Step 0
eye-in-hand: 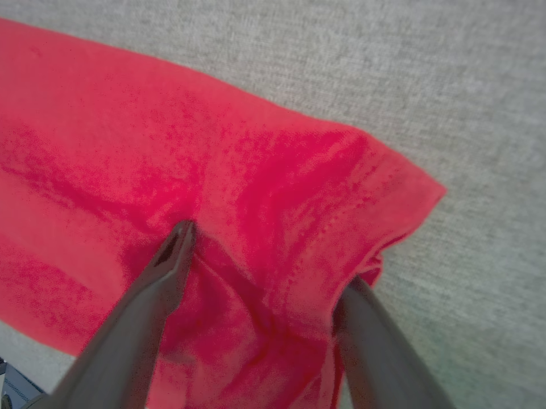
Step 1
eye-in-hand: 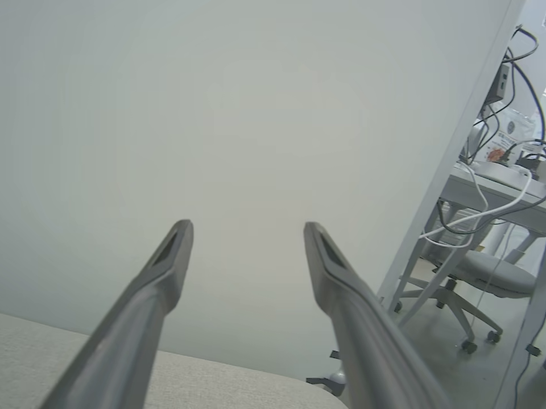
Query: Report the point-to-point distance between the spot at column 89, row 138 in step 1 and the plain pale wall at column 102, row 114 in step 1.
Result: 4.7cm
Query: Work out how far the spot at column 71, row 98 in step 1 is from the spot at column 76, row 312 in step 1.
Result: 40.8cm
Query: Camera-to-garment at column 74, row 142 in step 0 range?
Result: 10.5cm
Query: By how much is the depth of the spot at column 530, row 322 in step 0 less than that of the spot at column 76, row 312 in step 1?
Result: 42.8cm
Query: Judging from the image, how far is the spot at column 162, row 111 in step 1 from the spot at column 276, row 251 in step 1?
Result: 32.1cm
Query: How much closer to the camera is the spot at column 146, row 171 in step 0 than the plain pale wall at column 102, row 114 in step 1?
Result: 32.2cm
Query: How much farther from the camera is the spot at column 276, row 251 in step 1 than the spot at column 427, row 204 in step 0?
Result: 45.6cm
